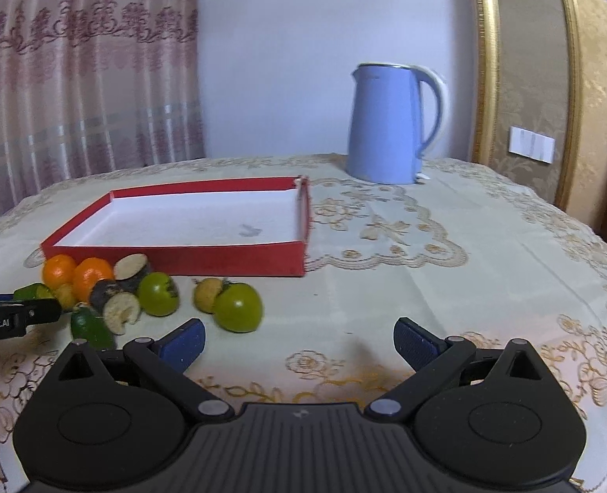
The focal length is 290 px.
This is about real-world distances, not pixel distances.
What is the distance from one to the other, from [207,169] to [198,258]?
434mm

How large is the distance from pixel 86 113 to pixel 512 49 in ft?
5.051

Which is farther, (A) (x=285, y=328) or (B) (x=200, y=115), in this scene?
(B) (x=200, y=115)

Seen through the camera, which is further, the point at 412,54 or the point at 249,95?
the point at 249,95

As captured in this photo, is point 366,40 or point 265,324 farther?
point 366,40

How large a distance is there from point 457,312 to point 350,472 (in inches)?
8.48

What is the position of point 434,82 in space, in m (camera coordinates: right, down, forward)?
(0.228, -0.285, 0.415)

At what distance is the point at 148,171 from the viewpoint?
2.088 ft

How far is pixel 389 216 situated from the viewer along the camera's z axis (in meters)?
0.381

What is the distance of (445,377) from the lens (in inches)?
2.51

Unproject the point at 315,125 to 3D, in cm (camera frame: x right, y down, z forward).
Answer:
(5.2, -50.3, 115.3)

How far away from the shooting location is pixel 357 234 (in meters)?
0.337

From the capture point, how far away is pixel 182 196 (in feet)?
1.359

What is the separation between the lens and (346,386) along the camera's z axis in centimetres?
16.1

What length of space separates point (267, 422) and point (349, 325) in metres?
0.165

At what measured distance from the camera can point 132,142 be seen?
1.013 metres

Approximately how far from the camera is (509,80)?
0.659 metres

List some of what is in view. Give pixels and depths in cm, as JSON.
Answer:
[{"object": "green tomato", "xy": [239, 307], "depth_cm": 19.1}, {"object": "sugarcane", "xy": [118, 304], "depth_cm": 18.8}, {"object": "embroidered cloth", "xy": [420, 272], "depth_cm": 26.8}]
